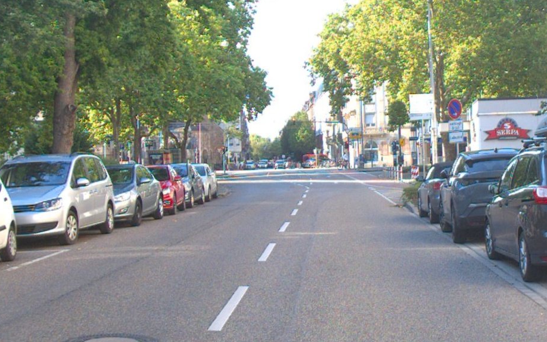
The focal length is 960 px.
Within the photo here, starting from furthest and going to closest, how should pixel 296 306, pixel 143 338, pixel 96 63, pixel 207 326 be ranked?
pixel 96 63 > pixel 296 306 > pixel 207 326 > pixel 143 338

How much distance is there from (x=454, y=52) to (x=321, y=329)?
173ft

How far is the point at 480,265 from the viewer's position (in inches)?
547

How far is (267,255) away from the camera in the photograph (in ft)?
50.4

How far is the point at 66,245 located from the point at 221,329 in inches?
400

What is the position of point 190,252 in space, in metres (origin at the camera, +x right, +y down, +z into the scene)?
(-1.35, 1.28, 16.10)

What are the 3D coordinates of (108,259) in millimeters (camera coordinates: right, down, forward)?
(-2534, 1301, 15147)

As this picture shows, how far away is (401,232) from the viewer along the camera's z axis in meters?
20.3

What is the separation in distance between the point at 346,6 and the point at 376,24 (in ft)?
41.9

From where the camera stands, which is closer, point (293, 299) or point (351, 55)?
point (293, 299)

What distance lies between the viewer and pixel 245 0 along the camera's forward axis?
33998mm

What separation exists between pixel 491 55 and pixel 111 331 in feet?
183

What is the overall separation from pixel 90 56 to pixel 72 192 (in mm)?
17561

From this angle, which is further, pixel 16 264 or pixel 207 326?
pixel 16 264

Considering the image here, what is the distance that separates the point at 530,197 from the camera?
11.8m

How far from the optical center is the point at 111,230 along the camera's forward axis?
70.1 feet

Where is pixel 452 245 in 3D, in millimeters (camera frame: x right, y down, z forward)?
(3222, 1281, 17127)

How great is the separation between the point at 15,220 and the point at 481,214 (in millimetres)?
7899

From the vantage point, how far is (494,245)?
48.1ft

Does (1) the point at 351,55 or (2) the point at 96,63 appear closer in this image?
(2) the point at 96,63

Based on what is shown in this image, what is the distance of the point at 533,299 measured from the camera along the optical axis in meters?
10.5

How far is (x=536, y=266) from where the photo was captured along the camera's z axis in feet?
38.7

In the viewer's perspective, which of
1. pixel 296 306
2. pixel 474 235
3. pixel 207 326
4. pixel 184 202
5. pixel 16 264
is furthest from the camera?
pixel 184 202
